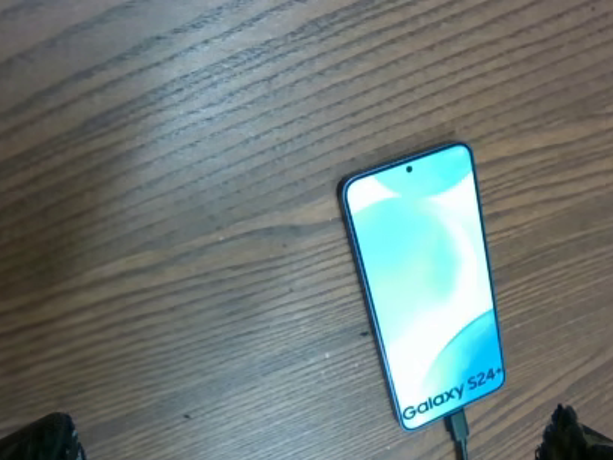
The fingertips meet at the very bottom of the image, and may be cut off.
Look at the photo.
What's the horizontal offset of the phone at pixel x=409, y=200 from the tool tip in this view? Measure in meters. 0.047 meters to the right
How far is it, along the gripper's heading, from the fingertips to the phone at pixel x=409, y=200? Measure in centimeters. Roughly 16.9 centimeters
